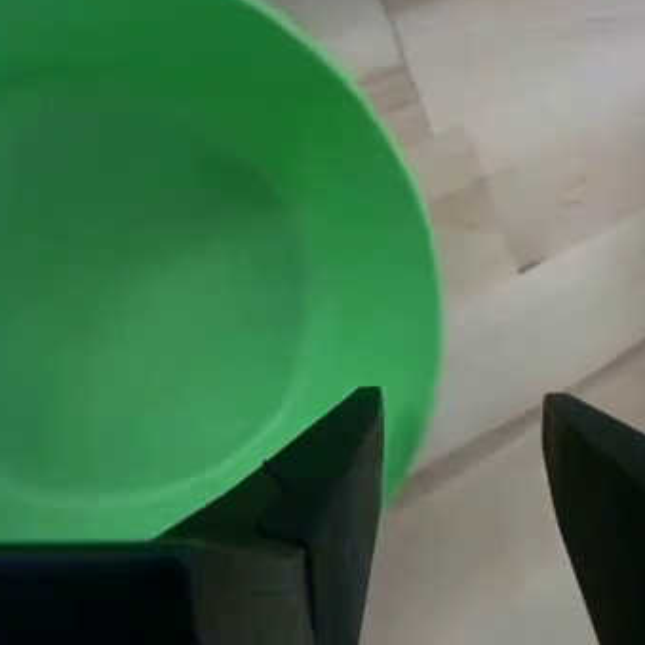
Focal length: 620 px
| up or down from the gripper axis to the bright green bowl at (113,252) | up |
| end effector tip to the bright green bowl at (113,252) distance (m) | 0.086 |
